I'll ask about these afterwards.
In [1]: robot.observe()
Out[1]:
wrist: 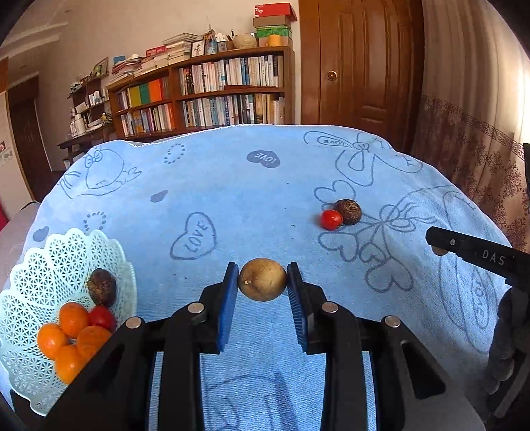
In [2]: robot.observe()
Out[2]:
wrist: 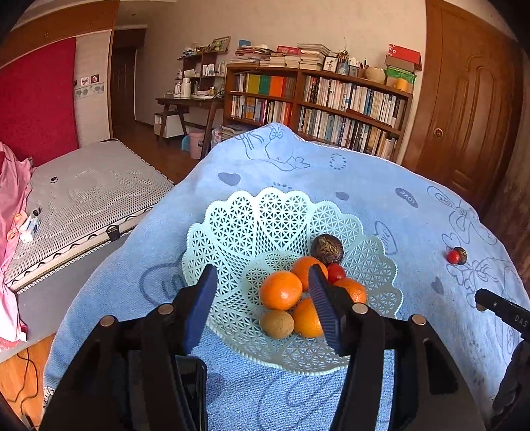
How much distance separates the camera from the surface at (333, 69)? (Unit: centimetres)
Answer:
Approximately 115.2 cm.
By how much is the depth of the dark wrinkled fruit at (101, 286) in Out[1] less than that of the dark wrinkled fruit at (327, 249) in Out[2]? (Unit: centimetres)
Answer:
8.4 cm.
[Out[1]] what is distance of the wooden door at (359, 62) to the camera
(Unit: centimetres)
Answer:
Approximately 99.0 cm.
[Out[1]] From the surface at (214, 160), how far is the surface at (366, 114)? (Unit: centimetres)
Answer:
Approximately 125.5 cm.
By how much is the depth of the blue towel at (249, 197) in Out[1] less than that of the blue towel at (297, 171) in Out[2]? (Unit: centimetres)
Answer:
15.0 cm.
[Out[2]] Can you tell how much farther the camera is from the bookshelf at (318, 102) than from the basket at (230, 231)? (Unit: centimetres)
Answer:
Approximately 114.3 cm.
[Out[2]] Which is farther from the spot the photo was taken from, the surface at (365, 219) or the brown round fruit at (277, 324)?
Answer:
The surface at (365, 219).
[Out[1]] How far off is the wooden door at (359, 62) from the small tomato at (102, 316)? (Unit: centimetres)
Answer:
Approximately 158.8 cm.
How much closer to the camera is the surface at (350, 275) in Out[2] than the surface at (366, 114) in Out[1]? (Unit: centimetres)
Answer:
95.7 cm.
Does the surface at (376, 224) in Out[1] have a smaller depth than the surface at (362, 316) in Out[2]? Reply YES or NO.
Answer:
NO.
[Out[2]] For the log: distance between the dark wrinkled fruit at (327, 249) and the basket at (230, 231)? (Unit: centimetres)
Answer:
Approximately 11.4 cm.
